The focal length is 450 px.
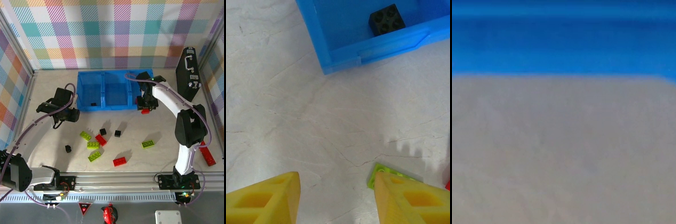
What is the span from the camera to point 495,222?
184mm

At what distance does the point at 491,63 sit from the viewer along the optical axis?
0.384 ft

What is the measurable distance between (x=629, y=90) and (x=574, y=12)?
36mm

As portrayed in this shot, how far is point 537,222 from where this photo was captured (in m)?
0.184

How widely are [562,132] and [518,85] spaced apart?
2.5 centimetres

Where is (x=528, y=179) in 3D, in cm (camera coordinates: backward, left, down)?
(-18.1, 1.5, 2.8)

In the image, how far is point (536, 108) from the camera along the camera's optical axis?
17.5 cm

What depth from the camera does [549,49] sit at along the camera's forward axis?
116mm

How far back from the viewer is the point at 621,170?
0.182 meters

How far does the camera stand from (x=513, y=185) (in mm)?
181

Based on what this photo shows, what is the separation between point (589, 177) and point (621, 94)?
3.6 cm

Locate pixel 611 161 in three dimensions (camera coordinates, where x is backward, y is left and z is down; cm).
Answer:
(-18.1, -1.9, 2.0)

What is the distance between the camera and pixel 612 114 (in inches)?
6.97

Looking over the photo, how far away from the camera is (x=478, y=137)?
6.95 inches

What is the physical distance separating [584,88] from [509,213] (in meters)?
0.060

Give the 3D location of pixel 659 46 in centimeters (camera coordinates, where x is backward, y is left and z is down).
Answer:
(-11.6, -2.4, -1.6)

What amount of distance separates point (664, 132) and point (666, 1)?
48 mm
